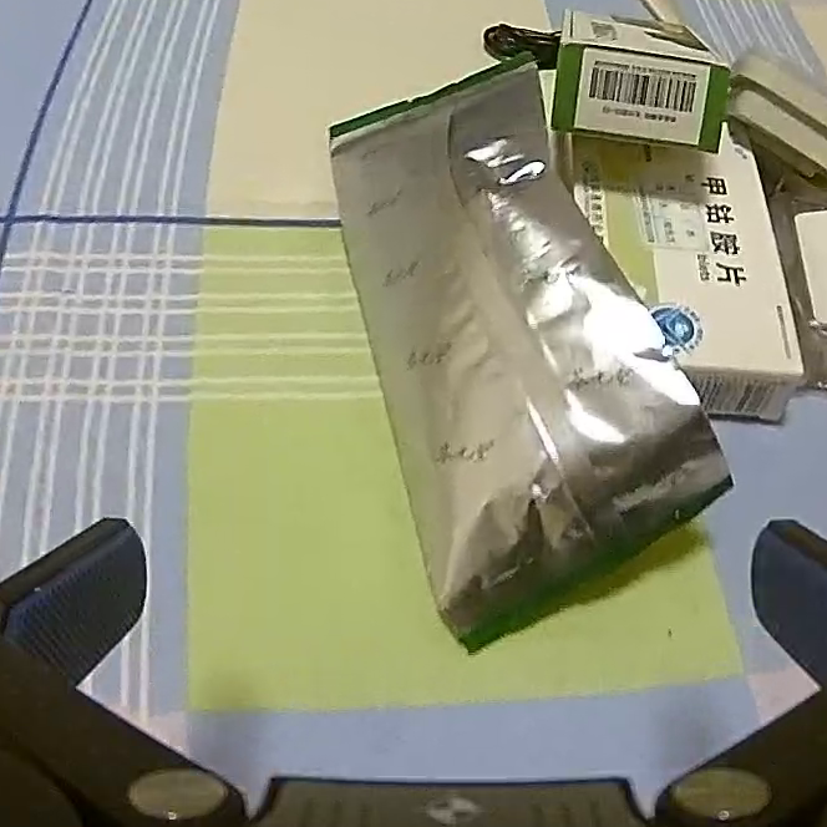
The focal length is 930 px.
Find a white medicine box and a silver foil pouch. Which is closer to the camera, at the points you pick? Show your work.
White medicine box: at (705, 270), depth ≈ 29.7 cm
Silver foil pouch: at (531, 333), depth ≈ 24.1 cm
Depths: 24.1 < 29.7
Answer: silver foil pouch
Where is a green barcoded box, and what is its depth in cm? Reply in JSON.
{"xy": [637, 90], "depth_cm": 28.7}
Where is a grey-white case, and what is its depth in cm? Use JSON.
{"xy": [805, 121], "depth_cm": 32.0}
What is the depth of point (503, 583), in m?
0.23
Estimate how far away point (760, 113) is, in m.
0.32
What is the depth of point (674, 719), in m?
0.22
